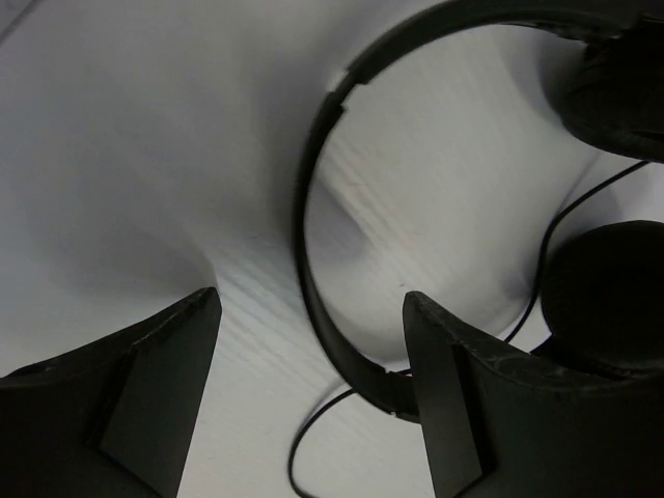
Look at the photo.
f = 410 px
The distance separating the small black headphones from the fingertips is 12.9 cm.
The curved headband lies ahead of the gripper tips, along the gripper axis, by 4.6 cm.
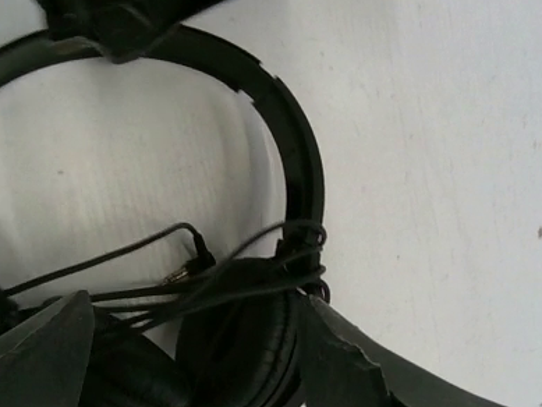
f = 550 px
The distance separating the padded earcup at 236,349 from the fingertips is 7.1 cm.
